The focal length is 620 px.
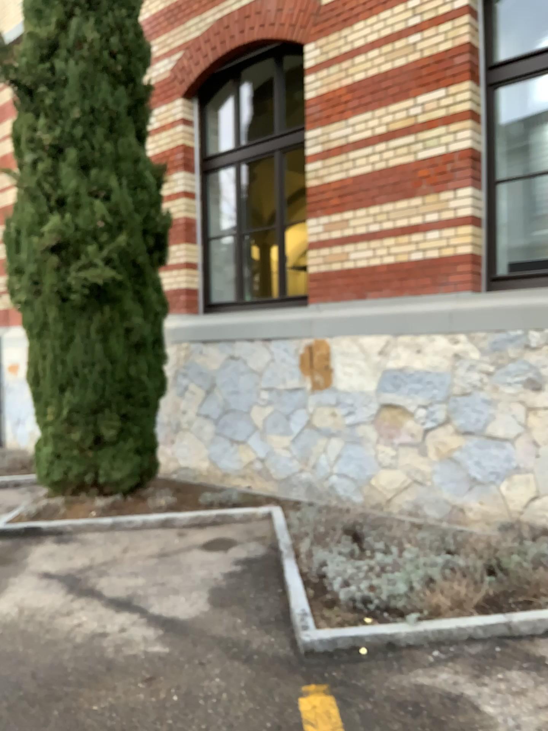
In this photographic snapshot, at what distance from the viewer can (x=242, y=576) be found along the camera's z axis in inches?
153

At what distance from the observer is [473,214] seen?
4.55 m

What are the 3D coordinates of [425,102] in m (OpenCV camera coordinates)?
(1.19, -1.98, 4.83)

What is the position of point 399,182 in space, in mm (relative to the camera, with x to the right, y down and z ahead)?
(1019, -1405, 4980)

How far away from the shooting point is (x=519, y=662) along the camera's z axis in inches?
106

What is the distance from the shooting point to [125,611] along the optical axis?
11.4 ft

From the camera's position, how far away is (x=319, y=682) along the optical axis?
8.61 feet

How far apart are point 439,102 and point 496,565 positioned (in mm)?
3374

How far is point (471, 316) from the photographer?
4523 millimetres

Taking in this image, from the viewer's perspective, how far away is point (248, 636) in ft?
10.1

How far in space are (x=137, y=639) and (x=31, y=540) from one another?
7.18 ft

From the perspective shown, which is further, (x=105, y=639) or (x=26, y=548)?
(x=26, y=548)

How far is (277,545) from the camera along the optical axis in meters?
4.38

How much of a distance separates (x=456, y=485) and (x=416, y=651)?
1938mm

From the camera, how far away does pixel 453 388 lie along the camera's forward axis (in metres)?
4.61

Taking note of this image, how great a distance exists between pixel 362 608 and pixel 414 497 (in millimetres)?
1819

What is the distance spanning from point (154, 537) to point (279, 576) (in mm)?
1367

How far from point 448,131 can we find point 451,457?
2457mm

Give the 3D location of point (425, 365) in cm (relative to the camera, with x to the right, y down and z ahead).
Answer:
(117, 6, 475)
